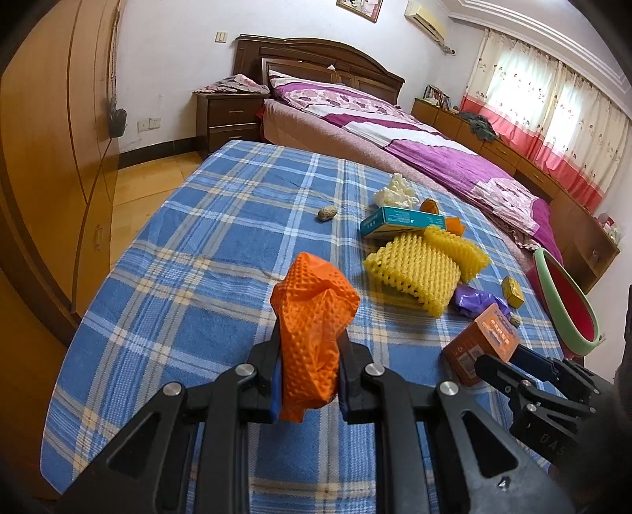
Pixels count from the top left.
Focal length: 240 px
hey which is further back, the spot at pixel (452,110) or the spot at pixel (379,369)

The spot at pixel (452,110)

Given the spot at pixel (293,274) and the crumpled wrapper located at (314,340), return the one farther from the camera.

The spot at pixel (293,274)

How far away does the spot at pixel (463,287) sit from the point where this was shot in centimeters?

About 21.5 cm

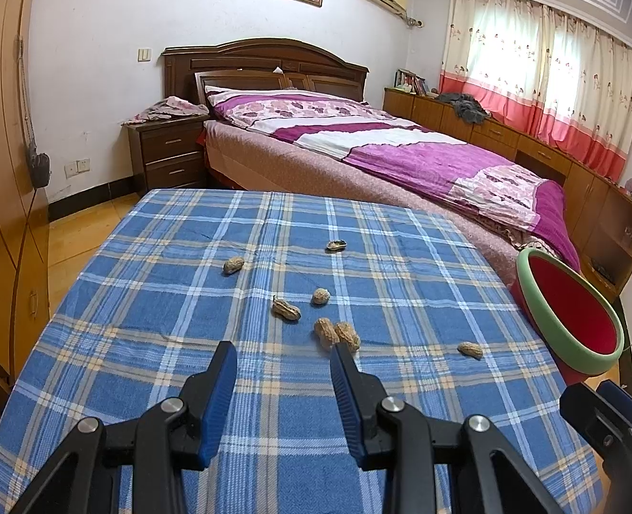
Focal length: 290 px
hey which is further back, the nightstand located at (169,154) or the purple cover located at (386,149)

The nightstand

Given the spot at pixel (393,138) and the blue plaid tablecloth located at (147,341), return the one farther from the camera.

The spot at pixel (393,138)

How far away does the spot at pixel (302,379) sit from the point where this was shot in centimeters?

About 21.4 cm

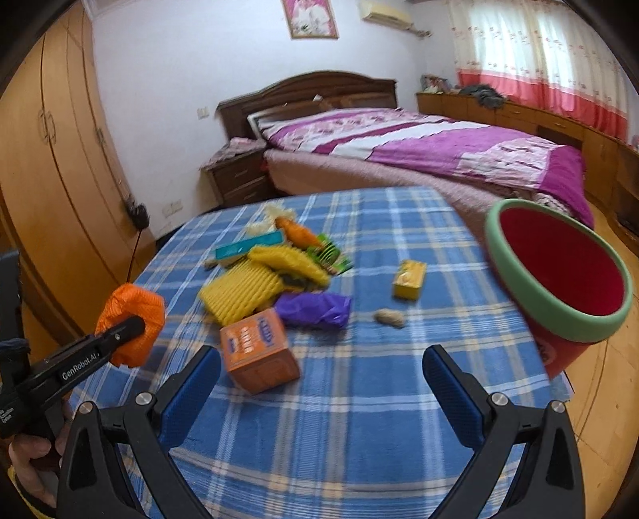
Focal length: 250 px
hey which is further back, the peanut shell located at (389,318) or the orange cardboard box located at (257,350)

The peanut shell

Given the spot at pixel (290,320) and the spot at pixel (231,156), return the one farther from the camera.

The spot at pixel (231,156)

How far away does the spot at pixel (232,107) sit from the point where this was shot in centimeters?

About 156.4 cm

